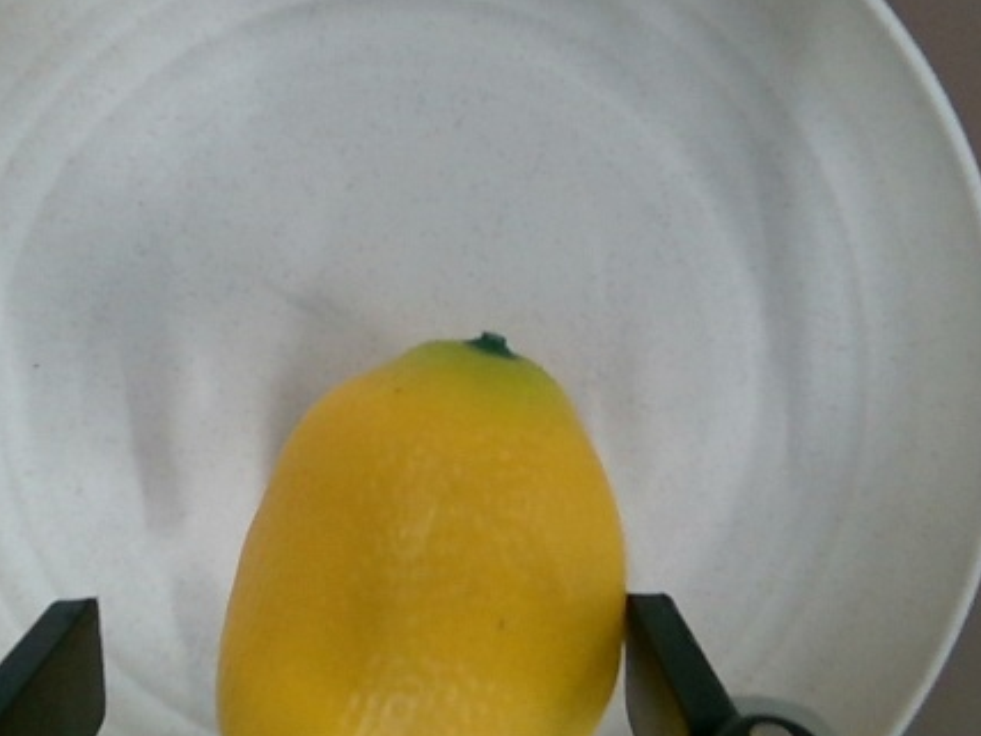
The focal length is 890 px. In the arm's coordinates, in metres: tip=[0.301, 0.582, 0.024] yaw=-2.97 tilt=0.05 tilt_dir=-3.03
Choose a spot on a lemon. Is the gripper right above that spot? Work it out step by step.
Lemon: at (420, 652)
Where the gripper would land: (364, 610)
Error right in the picture ~ 0.009 m
Error up in the picture ~ 0.015 m, after correcting for the viewing angle (in raw pixels, the point is below the landing spot)
Picture right, in the arm's axes = (cos(yaw), sin(yaw)) = (cos(-2.97), sin(-2.97)) = (-0.985, -0.171)
Picture up, in the arm's axes = (-sin(yaw), cos(yaw)) = (0.171, -0.985)
Move = error right * picture right + error up * picture up = 0.009 * (-0.985, -0.171) + 0.015 * (0.171, -0.985) = (-0.006, -0.016) m
Target = tip + move = (0.301, 0.582) + (-0.006, -0.016) = (0.295, 0.566) m
Distance to move = sqrt((-0.006)**2 + (-0.016)**2) = 0.017 m
Lined up (within 0.02 m)? 0.017 < 0.02, so yes
